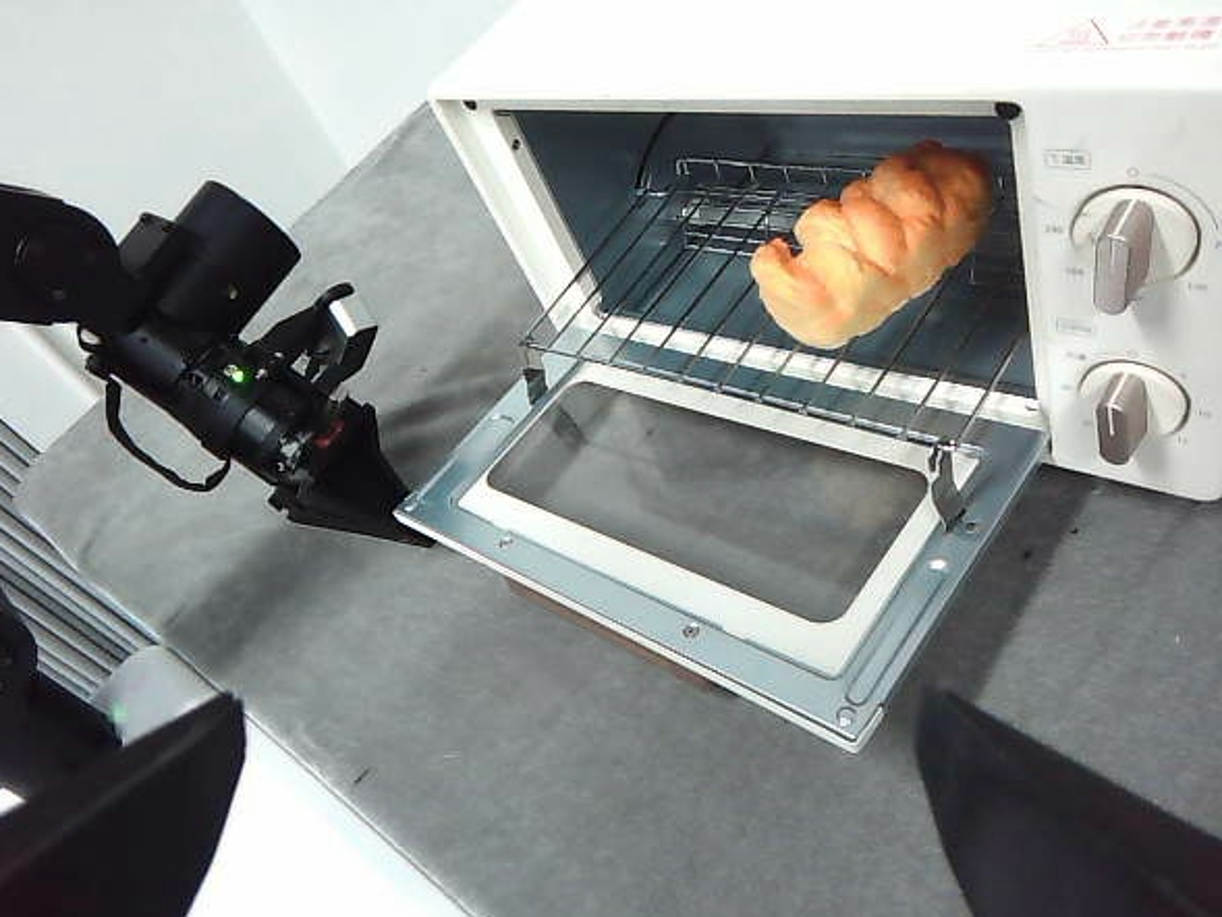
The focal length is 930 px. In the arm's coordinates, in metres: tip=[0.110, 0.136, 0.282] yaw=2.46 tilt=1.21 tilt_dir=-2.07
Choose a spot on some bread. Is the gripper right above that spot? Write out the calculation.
Bread: at (872, 233)
Where the gripper would land: below the picture
Gap right in the picture: about 0.072 m
Gap up in the picture: about 0.289 m
Picture right, in the arm's axes = (cos(yaw), sin(yaw)) = (cos(2.46), sin(2.46)) = (-0.777, 0.630)
Picture up, in the arm's axes = (-sin(yaw), cos(yaw)) = (-0.630, -0.777)
Move = gap right * picture right + gap up * picture up = 0.072 * (-0.777, 0.630) + 0.289 * (-0.630, -0.777) = (-0.238, -0.179) m
Target = tip + move = (0.110, 0.136) + (-0.238, -0.179) = (-0.128, -0.043) m
Length of the move = sqrt((-0.238)^2 + (-0.179)^2) = 0.298 m
Lined up (within 0.02 m)? 0.298 >= 0.02, so no
